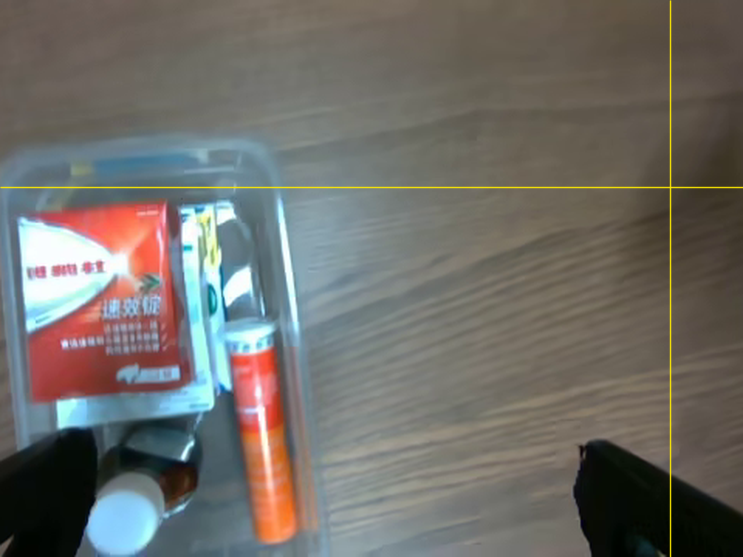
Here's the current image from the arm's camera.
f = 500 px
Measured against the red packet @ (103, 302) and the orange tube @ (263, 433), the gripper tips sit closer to the red packet.
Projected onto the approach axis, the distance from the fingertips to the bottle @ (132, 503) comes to 7.9 cm.
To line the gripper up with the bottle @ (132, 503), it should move 8.6 cm left and 10.8 cm down.
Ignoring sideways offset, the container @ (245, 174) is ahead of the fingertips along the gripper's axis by 27.0 cm.
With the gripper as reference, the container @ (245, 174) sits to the left.
